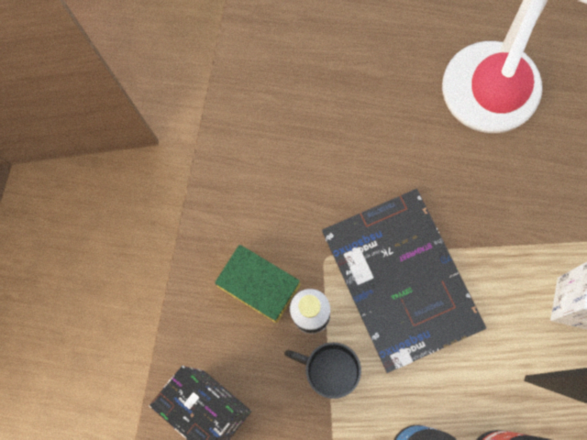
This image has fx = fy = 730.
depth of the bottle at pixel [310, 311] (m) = 0.975
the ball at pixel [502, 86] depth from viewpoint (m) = 0.763
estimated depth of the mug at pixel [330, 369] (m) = 1.063
